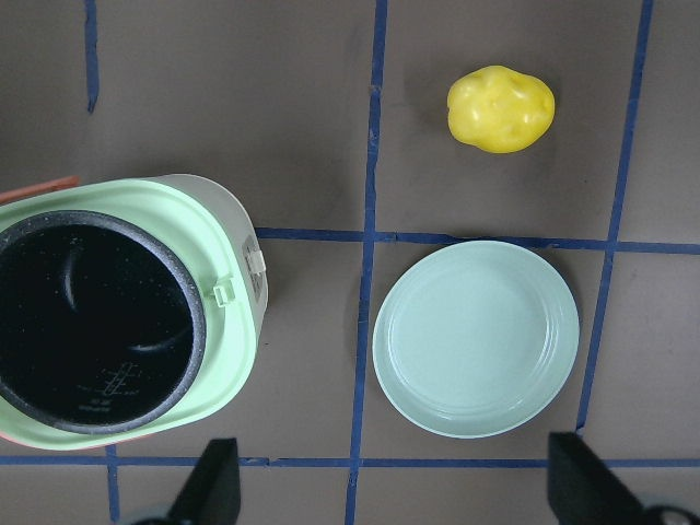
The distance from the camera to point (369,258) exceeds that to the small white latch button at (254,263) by 11.7 cm.
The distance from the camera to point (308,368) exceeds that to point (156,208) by 22.0 cm.
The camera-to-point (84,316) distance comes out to 42.1 cm.
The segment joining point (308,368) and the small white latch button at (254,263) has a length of 17.5 cm.
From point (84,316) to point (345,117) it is 28.0 cm.
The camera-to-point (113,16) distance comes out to 42.3 cm.
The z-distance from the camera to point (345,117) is 45.3 cm.
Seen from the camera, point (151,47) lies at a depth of 43.1 cm.
